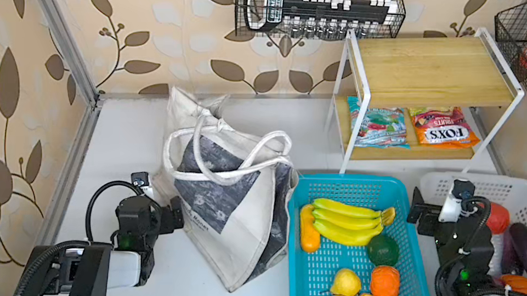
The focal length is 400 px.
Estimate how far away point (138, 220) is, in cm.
73.2
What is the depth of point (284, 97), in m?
1.263
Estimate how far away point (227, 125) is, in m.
0.823
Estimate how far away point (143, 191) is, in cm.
83.0
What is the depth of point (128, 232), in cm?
73.7
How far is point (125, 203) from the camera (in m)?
0.755
